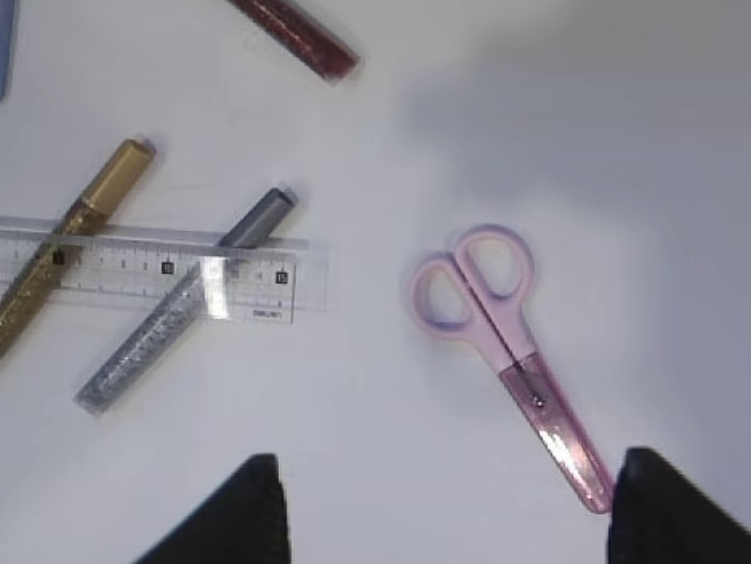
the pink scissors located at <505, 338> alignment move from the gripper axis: right 0.028 m; down 0.068 m
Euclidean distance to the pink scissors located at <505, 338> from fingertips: 0.195 m
